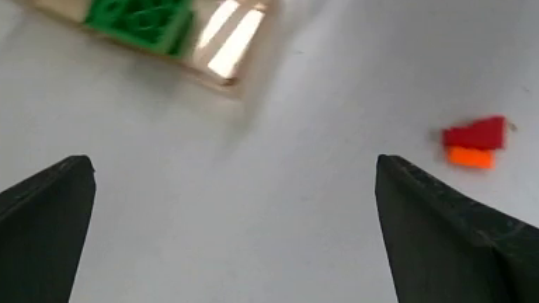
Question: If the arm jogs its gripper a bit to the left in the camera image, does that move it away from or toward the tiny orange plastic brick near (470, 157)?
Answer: Away from.

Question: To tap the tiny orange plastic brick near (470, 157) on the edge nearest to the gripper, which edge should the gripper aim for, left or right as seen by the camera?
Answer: Left.

